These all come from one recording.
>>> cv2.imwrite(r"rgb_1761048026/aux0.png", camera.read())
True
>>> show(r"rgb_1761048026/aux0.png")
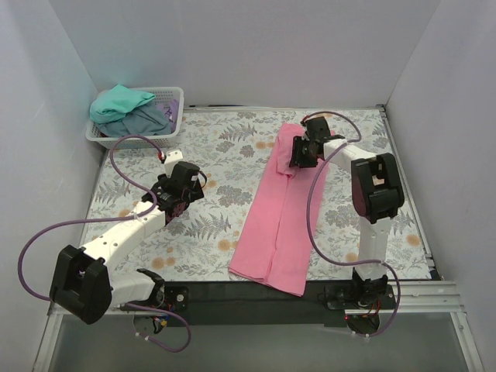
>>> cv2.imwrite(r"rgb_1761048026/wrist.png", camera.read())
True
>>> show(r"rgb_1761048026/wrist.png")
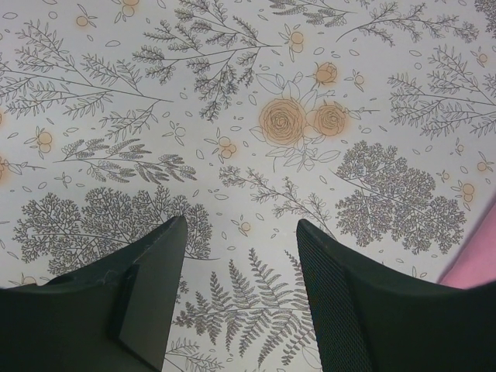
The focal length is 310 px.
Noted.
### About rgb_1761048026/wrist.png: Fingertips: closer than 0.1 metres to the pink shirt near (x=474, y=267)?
No

